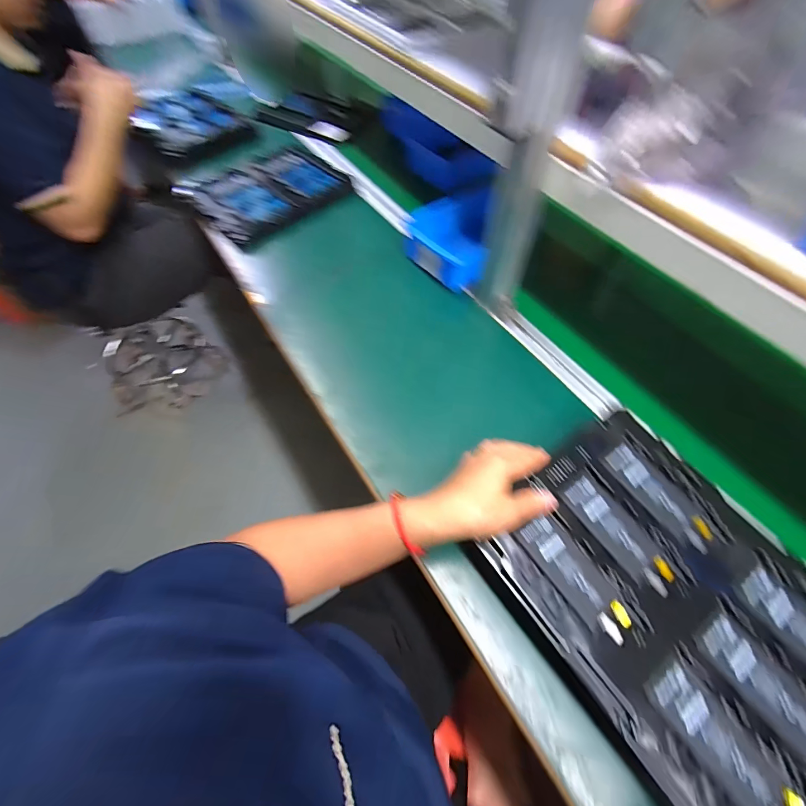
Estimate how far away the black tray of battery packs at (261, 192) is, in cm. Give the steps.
Edges: (202, 220), (344, 174)
True size ≈ 30.0 cm
Apparent size = √((344 - 202)² + (220 - 174)²) = 149 px
Focal length ≈ 370 px
Distance from the camera = focal length × true size / apparent size = 370 × 30.0 / 149 = 74.5 cm
